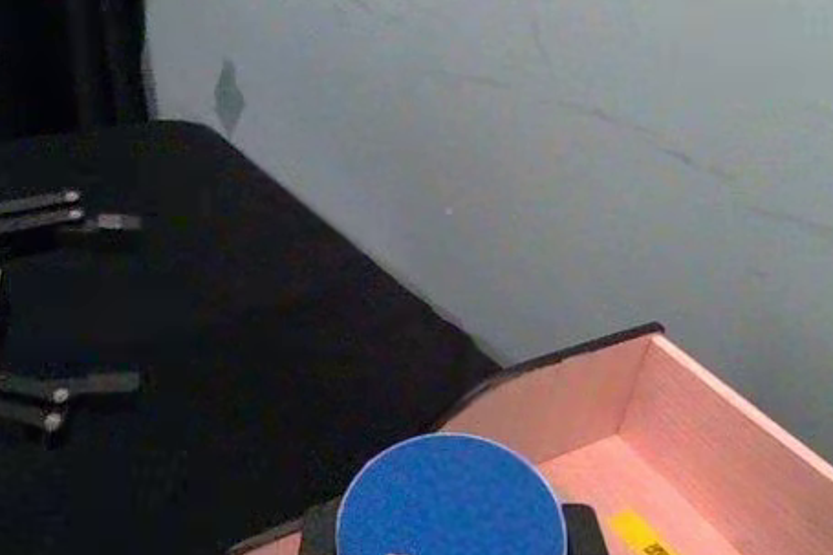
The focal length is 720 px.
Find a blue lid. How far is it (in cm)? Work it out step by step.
Pixel: (451, 537)
Endpoints: (337, 541), (564, 541)
Size in the image = 564 − 337 = 227 px
Physical size ≈ 4.5 cm
Distance from the camera = focal length × physical size ÷ size in the image = 720 × 4.5 ÷ 227 = 14.3 cm
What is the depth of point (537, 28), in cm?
37.9
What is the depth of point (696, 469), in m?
0.28
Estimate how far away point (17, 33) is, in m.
0.78
